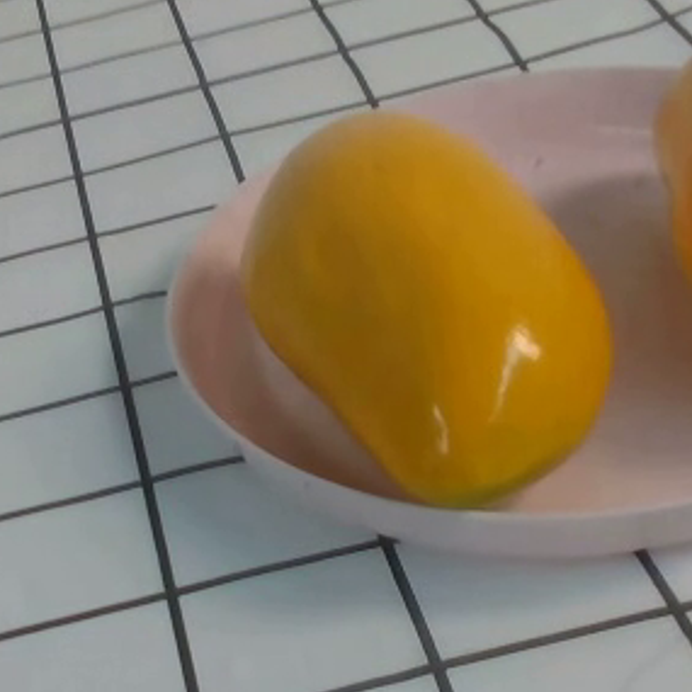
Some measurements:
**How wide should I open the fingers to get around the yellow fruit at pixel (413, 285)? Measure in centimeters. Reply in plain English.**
The width of the yellow fruit at pixel (413, 285) is 6.2 centimeters.

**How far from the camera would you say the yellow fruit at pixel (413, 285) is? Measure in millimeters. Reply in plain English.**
The range from the camera to the yellow fruit at pixel (413, 285) is 290 millimeters.

